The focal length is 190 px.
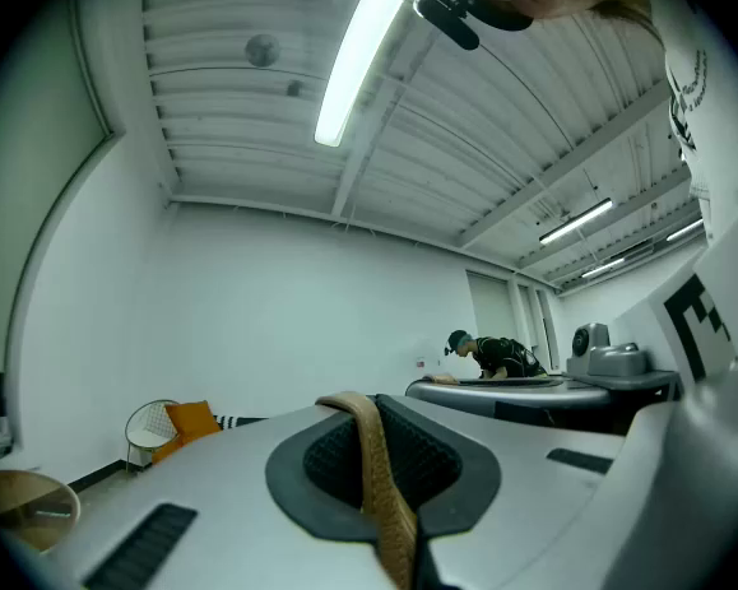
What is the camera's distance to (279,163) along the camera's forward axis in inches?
59.85

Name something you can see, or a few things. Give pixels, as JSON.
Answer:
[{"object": "tan strap", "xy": [377, 477]}]

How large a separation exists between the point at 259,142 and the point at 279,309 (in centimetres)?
150.3

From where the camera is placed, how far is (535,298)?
3602mm

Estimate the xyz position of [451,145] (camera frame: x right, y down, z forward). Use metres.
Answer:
(0.722, -1.337, 1.391)

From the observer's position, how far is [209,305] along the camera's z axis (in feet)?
4.829

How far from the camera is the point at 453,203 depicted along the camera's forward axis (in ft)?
6.785

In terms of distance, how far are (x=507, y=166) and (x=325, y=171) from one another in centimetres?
182.9

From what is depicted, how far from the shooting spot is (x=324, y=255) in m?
2.036

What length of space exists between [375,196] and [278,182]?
3.376 ft

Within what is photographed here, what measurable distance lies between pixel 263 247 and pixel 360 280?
1074 millimetres

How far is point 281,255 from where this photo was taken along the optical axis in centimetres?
186.5

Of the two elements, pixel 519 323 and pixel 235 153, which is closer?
pixel 235 153

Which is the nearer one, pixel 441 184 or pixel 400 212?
pixel 441 184

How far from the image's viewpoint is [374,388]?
5.841ft

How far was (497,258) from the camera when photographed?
3.032 metres

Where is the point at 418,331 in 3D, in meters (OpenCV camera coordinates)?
(0.578, 0.431, 2.169)

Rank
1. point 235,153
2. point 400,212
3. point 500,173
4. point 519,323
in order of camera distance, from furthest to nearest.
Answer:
point 519,323
point 400,212
point 500,173
point 235,153
